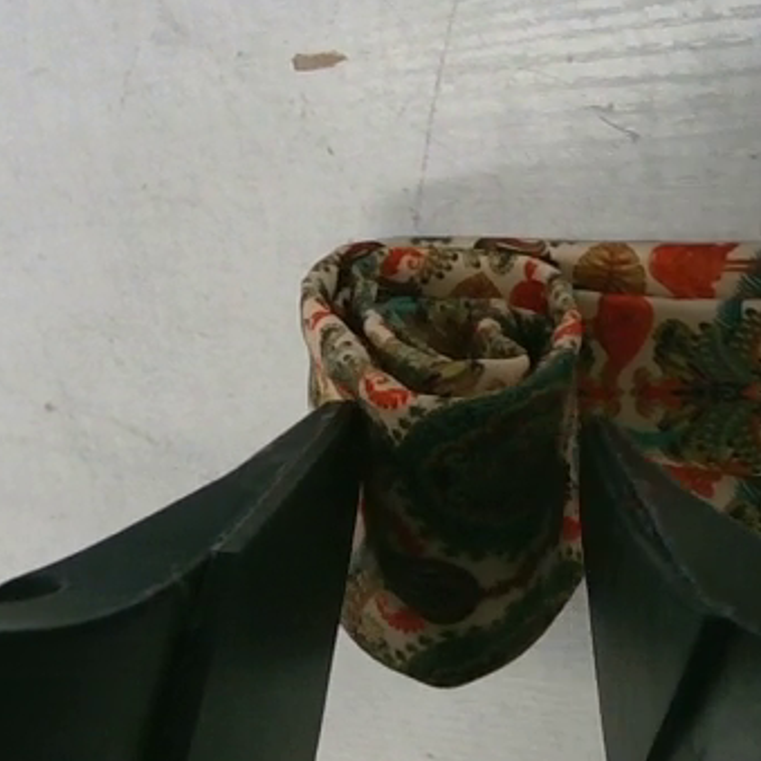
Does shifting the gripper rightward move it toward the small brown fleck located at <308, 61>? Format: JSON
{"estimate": false}
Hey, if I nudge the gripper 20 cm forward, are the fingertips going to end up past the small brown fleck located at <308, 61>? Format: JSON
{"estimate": true}
